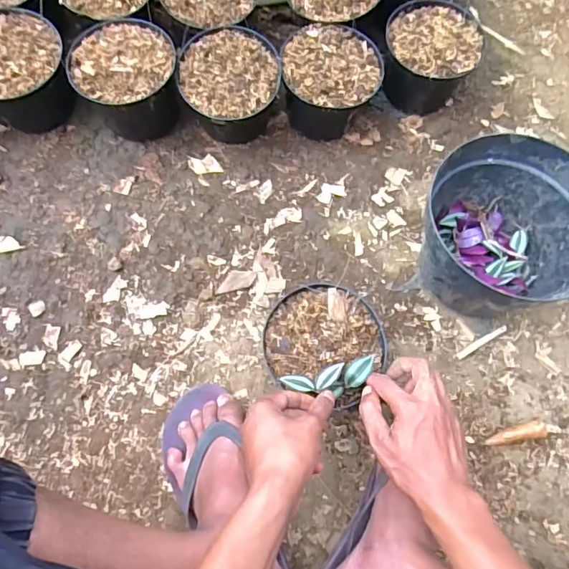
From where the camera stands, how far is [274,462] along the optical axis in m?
0.411

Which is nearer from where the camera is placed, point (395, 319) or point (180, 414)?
point (180, 414)

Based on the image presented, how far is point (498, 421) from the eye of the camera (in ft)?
2.090

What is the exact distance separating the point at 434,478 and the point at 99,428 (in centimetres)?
41.6

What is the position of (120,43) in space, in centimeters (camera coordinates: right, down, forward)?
(-23.1, -33.8, 67.1)

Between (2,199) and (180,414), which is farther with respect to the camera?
(2,199)

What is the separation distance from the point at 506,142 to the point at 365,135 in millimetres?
233

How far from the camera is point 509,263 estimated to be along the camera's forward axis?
64.7 centimetres

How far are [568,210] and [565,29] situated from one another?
1.464 ft

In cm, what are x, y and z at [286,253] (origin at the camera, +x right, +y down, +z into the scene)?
(0.3, -4.6, 71.1)

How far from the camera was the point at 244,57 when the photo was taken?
0.681 meters

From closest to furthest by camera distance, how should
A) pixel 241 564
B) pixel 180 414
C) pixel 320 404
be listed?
1. pixel 241 564
2. pixel 320 404
3. pixel 180 414

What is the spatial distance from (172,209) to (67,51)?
0.255 metres

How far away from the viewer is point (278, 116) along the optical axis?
2.512 ft

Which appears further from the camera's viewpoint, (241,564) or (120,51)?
(120,51)

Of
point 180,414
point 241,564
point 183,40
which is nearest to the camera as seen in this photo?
point 241,564

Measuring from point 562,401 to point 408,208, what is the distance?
34.4 centimetres

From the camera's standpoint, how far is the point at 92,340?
0.650 m

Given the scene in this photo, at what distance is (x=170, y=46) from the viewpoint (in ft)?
2.197

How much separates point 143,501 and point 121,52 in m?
0.601

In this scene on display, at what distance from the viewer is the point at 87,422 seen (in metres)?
0.621

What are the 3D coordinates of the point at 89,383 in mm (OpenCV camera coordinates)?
(-257, 130, 633)

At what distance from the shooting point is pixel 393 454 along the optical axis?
47.3 cm
